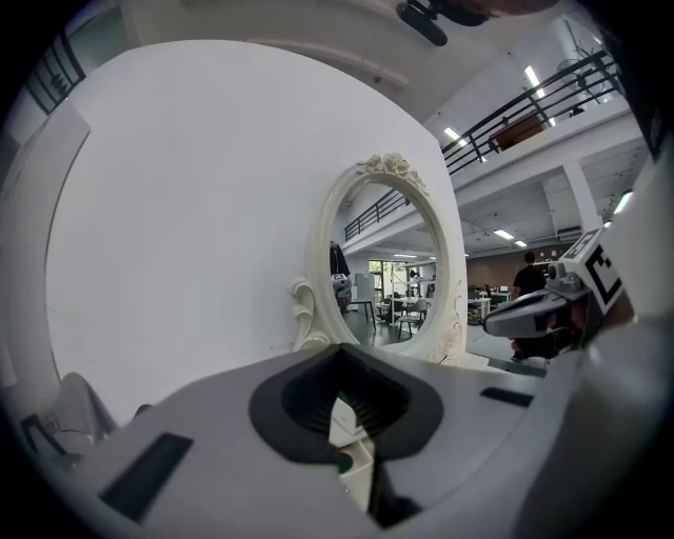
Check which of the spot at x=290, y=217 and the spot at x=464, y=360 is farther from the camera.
the spot at x=464, y=360

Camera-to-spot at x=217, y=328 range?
about 31.7 centimeters

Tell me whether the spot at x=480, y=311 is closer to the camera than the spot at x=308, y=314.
no

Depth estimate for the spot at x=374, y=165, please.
about 43.7 centimeters

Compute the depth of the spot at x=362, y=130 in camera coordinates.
about 50.5 centimeters

